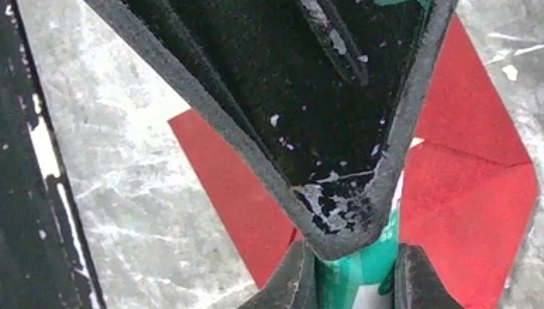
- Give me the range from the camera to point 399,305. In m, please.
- Depth: 0.11 m.
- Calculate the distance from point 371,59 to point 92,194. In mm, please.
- Estimated: 300 mm.
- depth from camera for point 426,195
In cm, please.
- 32 cm or so.
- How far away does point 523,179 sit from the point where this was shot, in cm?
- Somewhere near 31 cm.
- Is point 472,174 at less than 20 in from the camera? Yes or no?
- yes
